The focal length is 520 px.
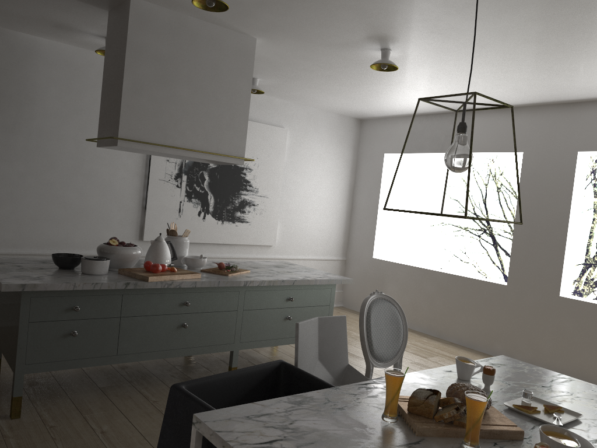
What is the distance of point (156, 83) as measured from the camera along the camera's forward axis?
3223 mm

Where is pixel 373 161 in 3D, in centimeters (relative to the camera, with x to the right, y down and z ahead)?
(92, -76, 632)

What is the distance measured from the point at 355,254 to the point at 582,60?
11.8ft

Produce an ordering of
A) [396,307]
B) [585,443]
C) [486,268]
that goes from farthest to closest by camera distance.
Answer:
[486,268], [396,307], [585,443]

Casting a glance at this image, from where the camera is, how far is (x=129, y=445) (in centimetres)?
251

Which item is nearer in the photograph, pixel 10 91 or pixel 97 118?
pixel 10 91

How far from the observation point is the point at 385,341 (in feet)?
9.03

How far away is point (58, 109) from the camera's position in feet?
14.3

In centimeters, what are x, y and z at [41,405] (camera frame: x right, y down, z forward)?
(-142, 100, 285)

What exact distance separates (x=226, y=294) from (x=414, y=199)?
205 centimetres

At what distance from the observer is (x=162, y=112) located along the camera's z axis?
3.27 m

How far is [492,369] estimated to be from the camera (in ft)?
6.78

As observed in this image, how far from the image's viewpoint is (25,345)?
8.70 ft

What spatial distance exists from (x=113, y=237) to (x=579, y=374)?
3864 mm

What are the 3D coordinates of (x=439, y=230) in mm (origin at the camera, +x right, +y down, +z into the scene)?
(1640, 78, 5998)

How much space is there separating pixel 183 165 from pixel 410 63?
2382mm

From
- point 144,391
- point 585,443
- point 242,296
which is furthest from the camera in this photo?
point 242,296

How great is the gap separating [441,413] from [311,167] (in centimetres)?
463

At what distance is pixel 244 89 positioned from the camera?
3.62m

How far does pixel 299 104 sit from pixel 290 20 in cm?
271

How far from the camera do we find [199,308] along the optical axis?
326cm

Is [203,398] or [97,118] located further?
[97,118]

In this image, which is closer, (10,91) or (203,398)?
(203,398)
